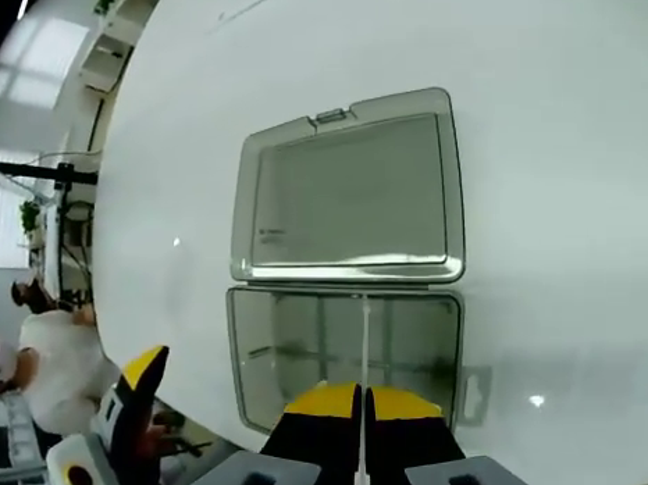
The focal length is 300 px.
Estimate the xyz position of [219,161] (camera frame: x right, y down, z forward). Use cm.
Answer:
(-11.3, -8.6, 29.3)

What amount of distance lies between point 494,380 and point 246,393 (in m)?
0.182

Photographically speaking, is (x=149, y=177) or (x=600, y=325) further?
(x=149, y=177)

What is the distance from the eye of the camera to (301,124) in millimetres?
202

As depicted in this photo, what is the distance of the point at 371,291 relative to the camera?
0.522 feet

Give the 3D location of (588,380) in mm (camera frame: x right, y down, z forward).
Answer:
(167, 89, 115)

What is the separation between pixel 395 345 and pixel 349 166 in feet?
0.404

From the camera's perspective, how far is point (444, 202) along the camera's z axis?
15.0 cm

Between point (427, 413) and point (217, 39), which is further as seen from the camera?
point (217, 39)

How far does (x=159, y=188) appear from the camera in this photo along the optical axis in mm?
366

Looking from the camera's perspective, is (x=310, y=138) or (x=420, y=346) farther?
(x=310, y=138)

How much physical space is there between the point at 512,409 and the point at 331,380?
0.136m

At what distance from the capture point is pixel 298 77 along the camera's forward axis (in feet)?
0.809

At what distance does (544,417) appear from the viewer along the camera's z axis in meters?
0.129

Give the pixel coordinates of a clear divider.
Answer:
(365, 374)

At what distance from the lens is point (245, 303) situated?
0.216 m

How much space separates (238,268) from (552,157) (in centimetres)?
23.2

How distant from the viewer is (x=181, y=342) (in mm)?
322
